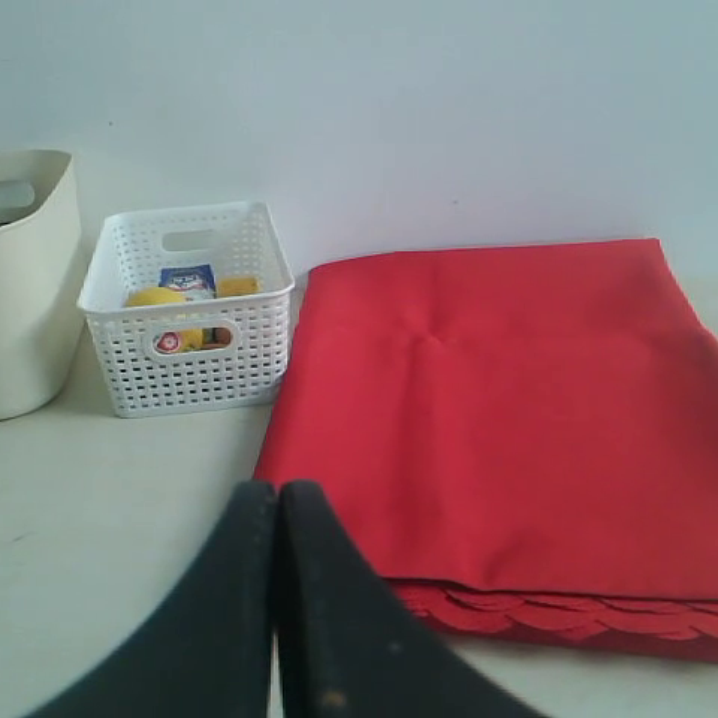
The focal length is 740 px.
Between saying the big bright red cloth near column 519, row 422 is on the photo's right and saying it is on the photo's left, which is accurate, the first or the second?
=> The first.
To centre the big bright red cloth near column 519, row 422 in a zoomed-in view, which direction should the view window pan, left or right?
=> Right.
